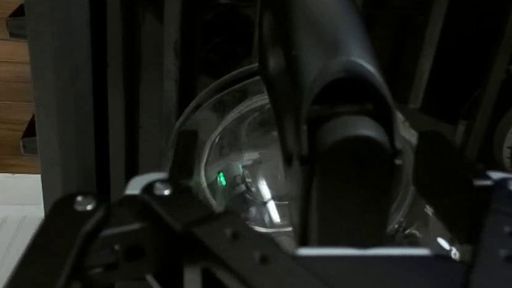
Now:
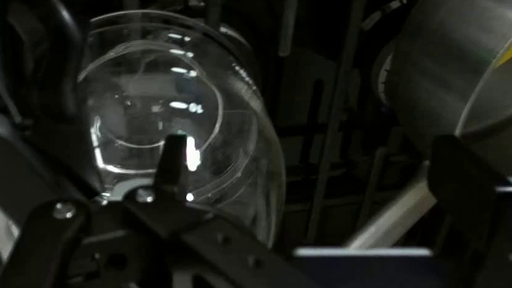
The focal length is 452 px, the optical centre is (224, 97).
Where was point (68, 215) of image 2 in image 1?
on the gripper
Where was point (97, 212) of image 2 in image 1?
on the gripper
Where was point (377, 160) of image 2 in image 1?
hidden
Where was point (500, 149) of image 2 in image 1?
out of view
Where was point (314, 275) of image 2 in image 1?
on the gripper
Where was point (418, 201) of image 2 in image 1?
out of view
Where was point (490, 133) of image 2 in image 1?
out of view
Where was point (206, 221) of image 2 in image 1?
on the gripper
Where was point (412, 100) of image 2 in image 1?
out of view
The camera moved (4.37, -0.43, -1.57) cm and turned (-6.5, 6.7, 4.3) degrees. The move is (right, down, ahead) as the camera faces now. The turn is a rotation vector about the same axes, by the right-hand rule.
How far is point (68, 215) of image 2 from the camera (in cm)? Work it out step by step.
Match in image 1: it moves with the camera, so can't triangulate
Depth ≈ 10.5 cm
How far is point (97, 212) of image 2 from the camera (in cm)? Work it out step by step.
Match in image 1: it moves with the camera, so can't triangulate
Depth ≈ 11.6 cm
